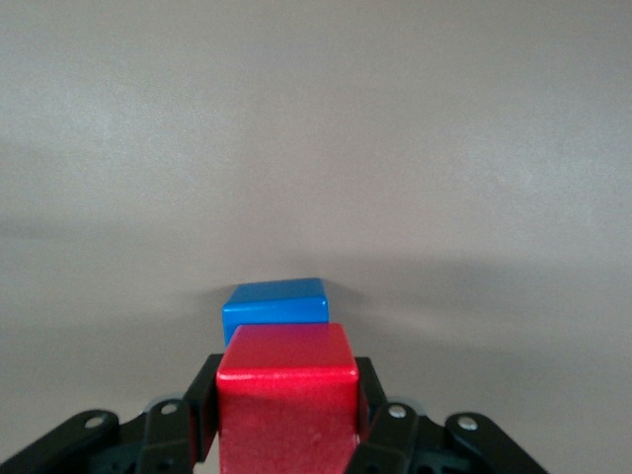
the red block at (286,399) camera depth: 135 mm
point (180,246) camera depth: 218 mm
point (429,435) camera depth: 110 mm
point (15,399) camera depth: 220 mm
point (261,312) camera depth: 178 mm
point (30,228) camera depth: 212 mm
